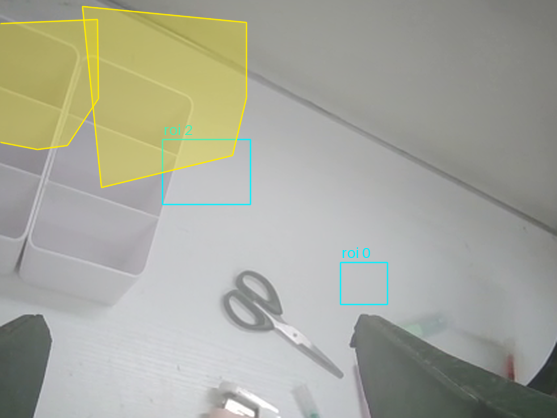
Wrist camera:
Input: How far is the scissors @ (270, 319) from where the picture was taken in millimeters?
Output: 538 millimetres
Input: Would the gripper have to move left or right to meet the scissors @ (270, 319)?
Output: right
